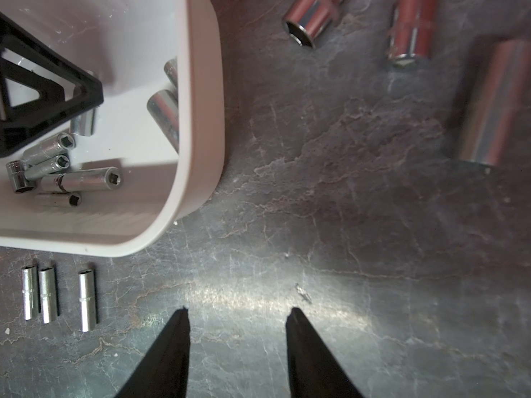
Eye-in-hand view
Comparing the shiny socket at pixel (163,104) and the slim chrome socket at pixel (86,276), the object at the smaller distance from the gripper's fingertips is the shiny socket.
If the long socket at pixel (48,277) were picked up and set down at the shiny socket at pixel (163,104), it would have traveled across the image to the right.
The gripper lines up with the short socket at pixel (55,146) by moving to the left.
